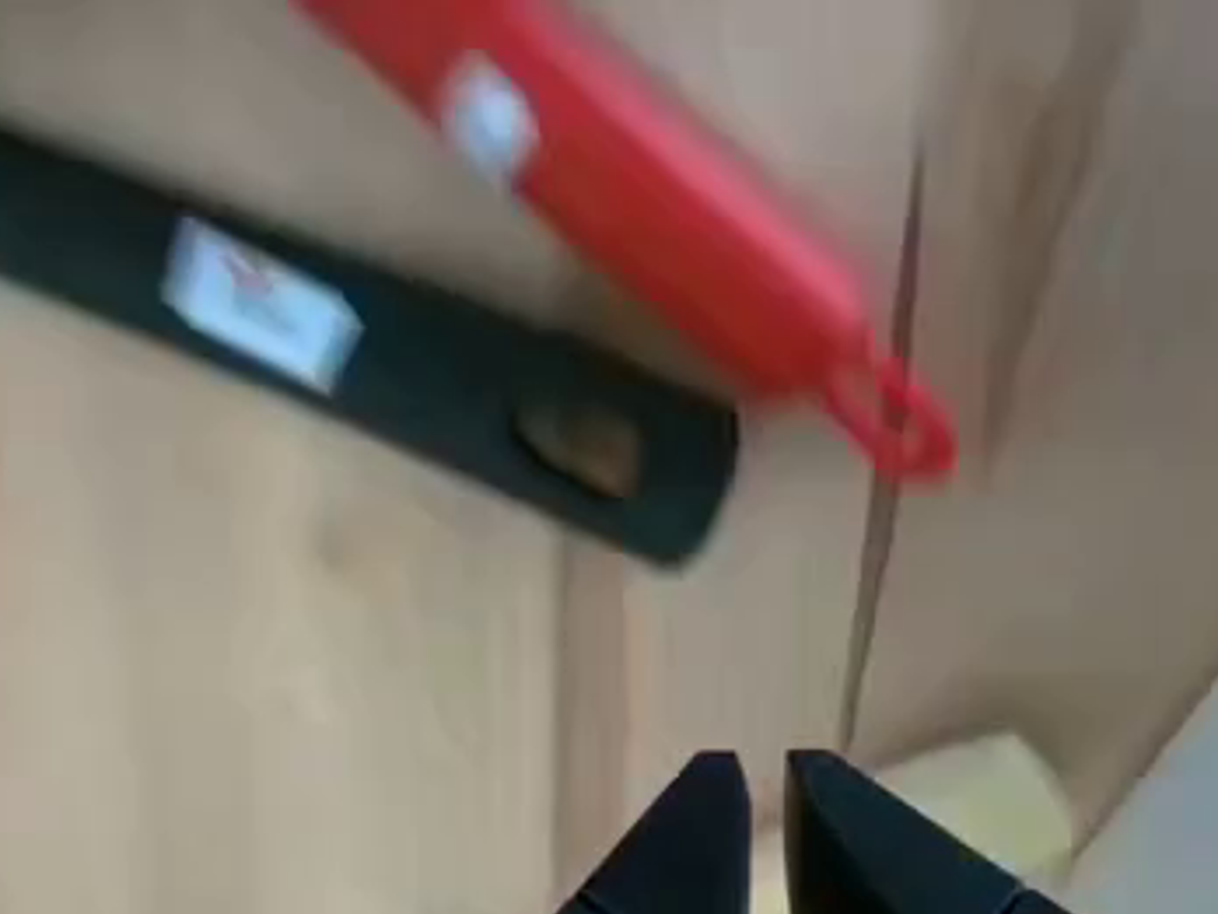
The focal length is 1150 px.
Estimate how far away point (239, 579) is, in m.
0.173
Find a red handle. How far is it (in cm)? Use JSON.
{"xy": [551, 110], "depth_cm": 12.3}
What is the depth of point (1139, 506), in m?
0.147
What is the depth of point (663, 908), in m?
0.073
